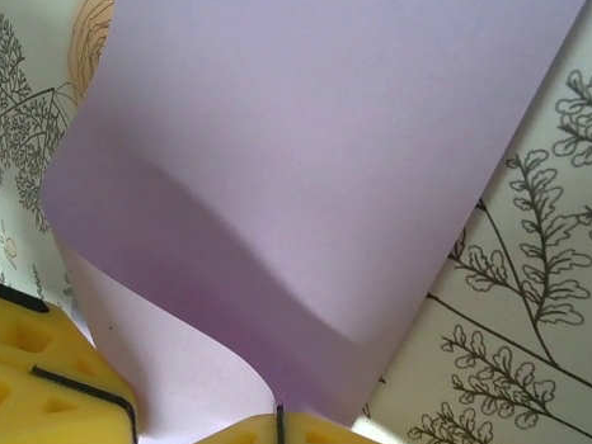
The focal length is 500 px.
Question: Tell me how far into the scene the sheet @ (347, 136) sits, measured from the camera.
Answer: Approx. 0.089 m

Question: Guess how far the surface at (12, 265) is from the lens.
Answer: Approx. 0.179 m

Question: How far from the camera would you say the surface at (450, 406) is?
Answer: Approx. 0.088 m

